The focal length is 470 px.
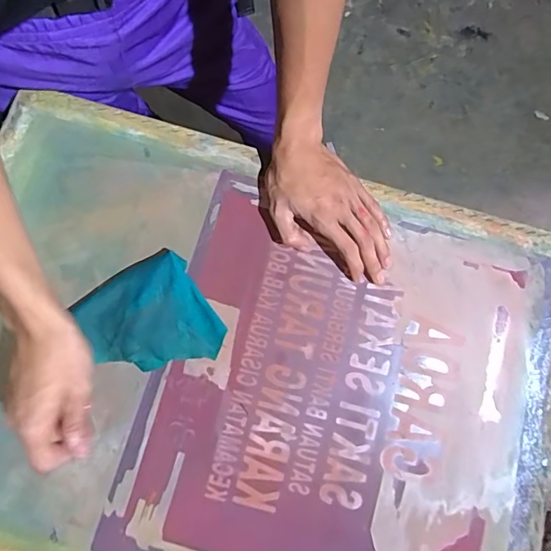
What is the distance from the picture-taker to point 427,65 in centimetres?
136.3

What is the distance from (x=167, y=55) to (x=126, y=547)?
519mm

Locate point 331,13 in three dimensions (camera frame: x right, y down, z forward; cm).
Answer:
(4.7, -22.5, 36.2)

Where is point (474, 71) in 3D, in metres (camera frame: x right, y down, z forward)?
(0.625, -0.650, 1.354)

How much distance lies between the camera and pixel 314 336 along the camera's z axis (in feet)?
1.649

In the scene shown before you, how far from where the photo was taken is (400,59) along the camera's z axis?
1.366m

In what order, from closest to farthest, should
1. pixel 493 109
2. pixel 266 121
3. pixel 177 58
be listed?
pixel 177 58, pixel 266 121, pixel 493 109

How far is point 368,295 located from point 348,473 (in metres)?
0.175

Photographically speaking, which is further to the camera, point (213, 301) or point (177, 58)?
point (177, 58)

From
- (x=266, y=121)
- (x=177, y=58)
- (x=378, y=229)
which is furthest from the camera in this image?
(x=266, y=121)

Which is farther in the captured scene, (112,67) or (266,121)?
(266,121)

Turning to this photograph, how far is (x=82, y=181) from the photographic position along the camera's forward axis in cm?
50.2

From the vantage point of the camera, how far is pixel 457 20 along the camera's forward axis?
1.377 m

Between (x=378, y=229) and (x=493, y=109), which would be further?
(x=493, y=109)

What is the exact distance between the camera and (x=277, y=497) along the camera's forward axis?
49.3 cm

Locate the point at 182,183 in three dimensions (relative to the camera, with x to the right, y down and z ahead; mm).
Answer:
(-101, -106, 502)

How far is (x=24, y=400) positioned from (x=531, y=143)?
4.716 feet

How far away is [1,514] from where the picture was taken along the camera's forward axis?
483 millimetres

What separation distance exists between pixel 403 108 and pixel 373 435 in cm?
113.8

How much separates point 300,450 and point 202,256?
0.715 feet

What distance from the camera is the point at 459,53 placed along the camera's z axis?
1365 millimetres

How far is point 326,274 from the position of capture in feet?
1.649

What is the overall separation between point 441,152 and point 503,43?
447 mm
